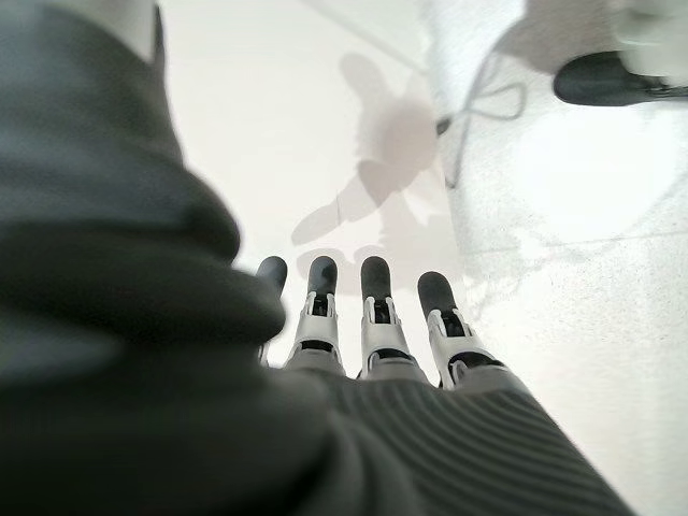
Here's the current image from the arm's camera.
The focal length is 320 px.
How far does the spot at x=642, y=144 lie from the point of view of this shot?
Roughly 406 millimetres from the viewpoint.
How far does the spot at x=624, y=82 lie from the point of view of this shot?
Roughly 376 millimetres from the viewpoint.
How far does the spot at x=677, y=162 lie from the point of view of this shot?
Roughly 394 millimetres from the viewpoint.
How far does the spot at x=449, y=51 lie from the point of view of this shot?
Roughly 465 millimetres from the viewpoint.
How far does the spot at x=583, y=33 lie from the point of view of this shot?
Roughly 399 millimetres from the viewpoint.
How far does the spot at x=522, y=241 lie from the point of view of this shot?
Roughly 494 millimetres from the viewpoint.
